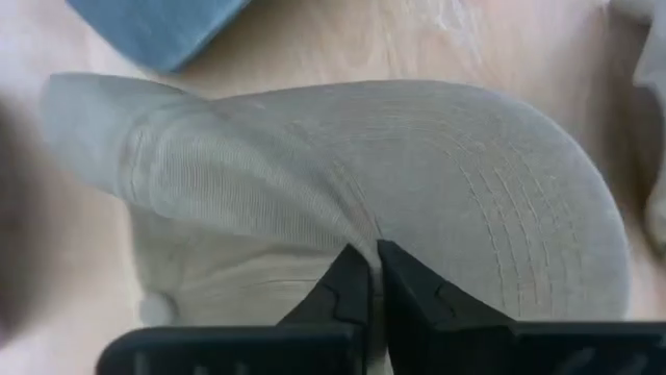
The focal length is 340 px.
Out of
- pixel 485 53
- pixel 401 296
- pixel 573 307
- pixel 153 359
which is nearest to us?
pixel 153 359

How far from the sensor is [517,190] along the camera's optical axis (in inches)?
4.63

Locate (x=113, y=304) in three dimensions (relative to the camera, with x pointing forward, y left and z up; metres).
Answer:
(0.152, 0.101, -0.052)

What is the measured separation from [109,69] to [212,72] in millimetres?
49

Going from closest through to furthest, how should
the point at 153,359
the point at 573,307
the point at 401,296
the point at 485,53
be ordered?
the point at 153,359 → the point at 401,296 → the point at 573,307 → the point at 485,53

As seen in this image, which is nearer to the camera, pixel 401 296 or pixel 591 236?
pixel 401 296

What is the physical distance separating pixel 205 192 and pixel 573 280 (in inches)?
5.18

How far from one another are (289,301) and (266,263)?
16mm

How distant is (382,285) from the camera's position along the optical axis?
0.296 feet

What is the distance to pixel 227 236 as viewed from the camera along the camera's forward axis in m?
0.125

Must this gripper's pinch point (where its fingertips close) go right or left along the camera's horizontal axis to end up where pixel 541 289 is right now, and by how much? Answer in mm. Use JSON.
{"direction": "right", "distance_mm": 61}

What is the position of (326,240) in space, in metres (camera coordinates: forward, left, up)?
(0.110, 0.003, -0.016)

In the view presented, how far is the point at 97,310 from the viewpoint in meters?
0.153

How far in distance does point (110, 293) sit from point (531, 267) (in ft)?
0.573

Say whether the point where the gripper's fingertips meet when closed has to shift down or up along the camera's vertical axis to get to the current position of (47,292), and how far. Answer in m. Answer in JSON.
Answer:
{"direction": "down", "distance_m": 0.028}

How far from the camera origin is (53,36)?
0.496 ft

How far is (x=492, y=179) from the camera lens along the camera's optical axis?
0.118 meters

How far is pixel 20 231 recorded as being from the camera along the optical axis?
155mm

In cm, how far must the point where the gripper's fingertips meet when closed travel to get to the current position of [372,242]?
0.7

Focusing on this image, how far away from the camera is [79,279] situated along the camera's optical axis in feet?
0.502

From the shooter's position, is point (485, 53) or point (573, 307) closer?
point (573, 307)

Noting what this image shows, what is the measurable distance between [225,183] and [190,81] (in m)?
0.059

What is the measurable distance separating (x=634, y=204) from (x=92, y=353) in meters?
0.240

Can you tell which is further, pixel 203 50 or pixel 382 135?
pixel 203 50

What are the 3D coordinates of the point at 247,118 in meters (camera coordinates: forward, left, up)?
(0.123, 0.032, 0.027)

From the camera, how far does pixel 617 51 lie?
0.129 metres

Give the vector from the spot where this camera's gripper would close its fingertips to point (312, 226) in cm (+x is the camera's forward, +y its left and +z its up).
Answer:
(0.0, 1.8, 0.8)
